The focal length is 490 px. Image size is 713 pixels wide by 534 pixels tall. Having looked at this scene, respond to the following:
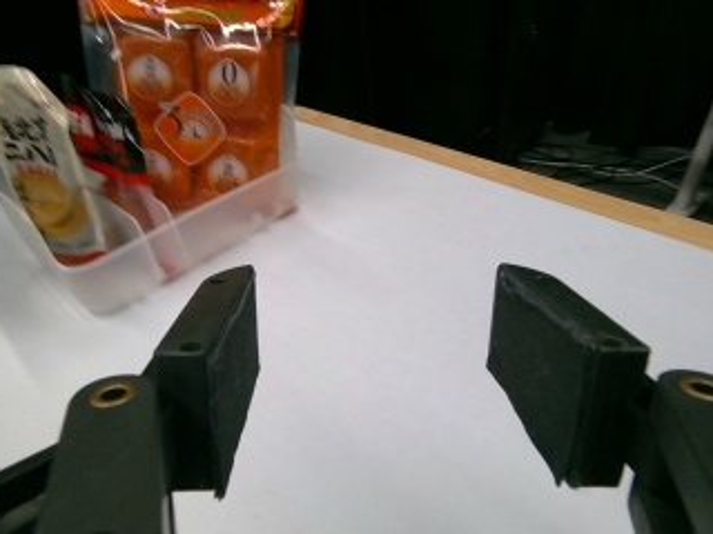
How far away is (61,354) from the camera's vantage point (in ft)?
1.077

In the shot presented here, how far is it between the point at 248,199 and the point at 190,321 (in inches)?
13.48

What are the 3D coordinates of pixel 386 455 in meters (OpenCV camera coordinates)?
(0.016, 0.100, 0.258)

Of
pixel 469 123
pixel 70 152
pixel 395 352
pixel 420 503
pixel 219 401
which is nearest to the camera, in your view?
pixel 219 401

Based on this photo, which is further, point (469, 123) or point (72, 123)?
point (469, 123)

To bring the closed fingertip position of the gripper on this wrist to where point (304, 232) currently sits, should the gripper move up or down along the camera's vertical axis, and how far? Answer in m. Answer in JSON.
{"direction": "up", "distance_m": 0.038}

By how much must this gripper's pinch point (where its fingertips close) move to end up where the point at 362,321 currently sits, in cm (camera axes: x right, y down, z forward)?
(0.0, 3.2, 22.7)

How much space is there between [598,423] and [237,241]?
15.01 inches

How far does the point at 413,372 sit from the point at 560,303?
0.225 meters

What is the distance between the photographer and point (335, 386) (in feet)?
0.971

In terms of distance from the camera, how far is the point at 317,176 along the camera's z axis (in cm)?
52.3

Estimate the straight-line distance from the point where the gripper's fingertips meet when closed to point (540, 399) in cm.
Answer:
4.3

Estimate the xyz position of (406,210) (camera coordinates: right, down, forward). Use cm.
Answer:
(4.6, -5.3, 45.6)

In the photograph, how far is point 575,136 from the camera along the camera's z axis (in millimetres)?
2174

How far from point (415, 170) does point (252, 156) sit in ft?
0.588

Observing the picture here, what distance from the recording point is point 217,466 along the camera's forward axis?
7.3cm

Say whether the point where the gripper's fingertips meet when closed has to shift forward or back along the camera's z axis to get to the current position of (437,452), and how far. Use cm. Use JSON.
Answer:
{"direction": "forward", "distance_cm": 14.5}

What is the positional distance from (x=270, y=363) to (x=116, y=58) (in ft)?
0.968

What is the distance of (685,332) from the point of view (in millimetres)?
316

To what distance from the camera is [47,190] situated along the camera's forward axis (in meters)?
0.355

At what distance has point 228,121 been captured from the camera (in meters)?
0.421

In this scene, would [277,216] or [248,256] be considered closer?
[248,256]

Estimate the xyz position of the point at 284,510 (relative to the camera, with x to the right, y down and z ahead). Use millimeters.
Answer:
(-36, 120, 236)

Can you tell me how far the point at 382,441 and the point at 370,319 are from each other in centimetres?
9.7

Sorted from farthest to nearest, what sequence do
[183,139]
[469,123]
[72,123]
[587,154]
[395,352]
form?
[587,154] > [469,123] > [183,139] > [72,123] > [395,352]

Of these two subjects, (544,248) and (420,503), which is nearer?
(420,503)

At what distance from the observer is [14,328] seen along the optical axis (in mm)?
353
